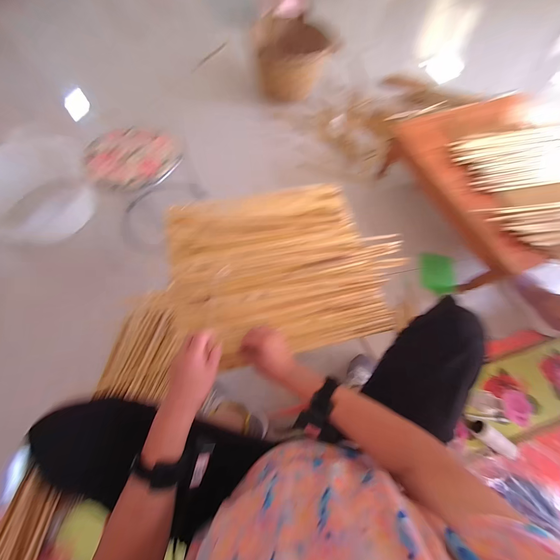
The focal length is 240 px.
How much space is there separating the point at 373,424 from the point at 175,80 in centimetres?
195.3

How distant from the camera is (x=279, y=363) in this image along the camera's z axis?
0.437 meters

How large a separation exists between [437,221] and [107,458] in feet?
4.051

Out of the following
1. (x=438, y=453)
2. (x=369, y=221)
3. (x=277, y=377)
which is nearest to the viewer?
(x=438, y=453)

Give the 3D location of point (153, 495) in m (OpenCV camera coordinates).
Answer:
(-0.164, 0.279, 0.308)

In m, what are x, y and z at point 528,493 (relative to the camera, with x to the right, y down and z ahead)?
(0.668, 0.574, 0.643)

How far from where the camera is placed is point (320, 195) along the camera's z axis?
2.262 ft

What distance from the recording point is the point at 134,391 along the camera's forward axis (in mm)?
742

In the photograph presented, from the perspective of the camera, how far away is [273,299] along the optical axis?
1.784 feet

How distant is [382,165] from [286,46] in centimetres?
96.5

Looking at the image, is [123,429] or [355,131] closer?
[123,429]

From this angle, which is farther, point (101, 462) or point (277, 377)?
point (101, 462)

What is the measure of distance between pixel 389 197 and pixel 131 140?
1.016m

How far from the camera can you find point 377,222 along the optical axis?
3.843 ft

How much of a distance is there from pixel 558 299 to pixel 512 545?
0.994m

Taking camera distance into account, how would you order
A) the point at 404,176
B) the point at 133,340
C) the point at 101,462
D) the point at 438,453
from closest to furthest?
the point at 438,453 → the point at 101,462 → the point at 133,340 → the point at 404,176

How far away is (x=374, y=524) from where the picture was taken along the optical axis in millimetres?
224

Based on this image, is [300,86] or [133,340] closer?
[133,340]

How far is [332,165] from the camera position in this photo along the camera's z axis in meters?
1.148

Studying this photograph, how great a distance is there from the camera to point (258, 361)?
455 mm

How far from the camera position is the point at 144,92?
1383 mm

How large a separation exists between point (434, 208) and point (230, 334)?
86.9 centimetres

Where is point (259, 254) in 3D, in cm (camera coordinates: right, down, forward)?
(-5.1, -6.2, 58.6)
